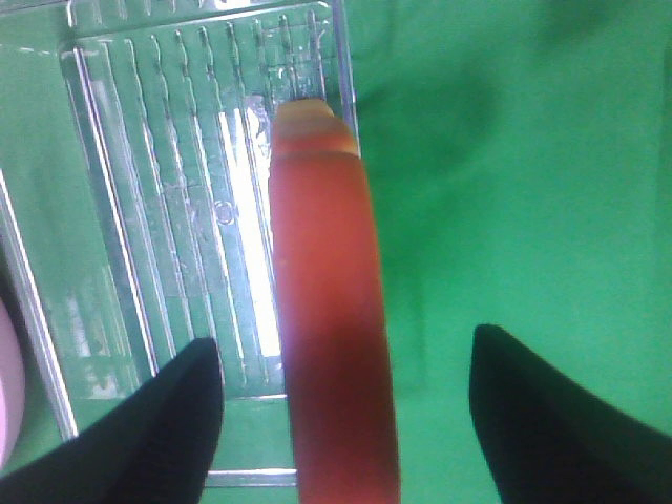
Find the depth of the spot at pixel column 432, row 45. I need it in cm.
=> ~20.8 cm
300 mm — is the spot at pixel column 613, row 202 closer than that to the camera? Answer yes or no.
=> yes
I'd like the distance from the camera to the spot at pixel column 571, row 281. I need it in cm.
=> ~22.7 cm
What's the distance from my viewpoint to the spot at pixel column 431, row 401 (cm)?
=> ~24.9 cm
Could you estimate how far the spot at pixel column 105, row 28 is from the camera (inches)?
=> ~8.7 in
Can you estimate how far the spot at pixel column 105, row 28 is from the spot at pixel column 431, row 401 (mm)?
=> ~219 mm
